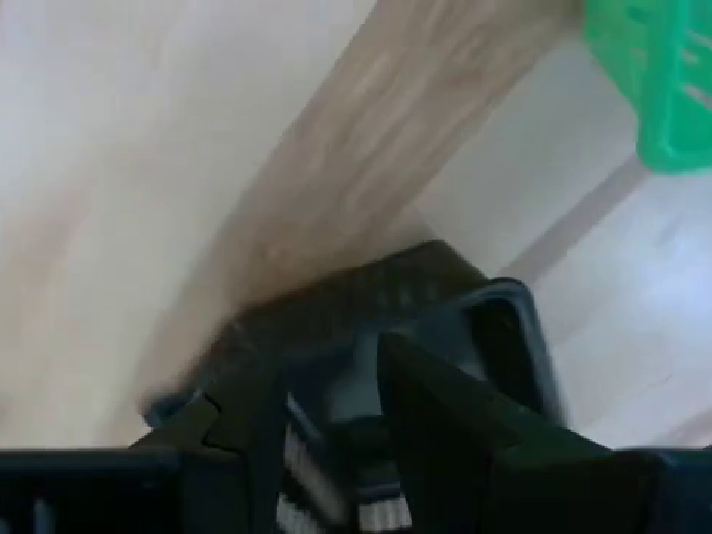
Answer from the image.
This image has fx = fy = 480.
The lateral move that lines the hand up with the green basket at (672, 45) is 0.055 meters right.
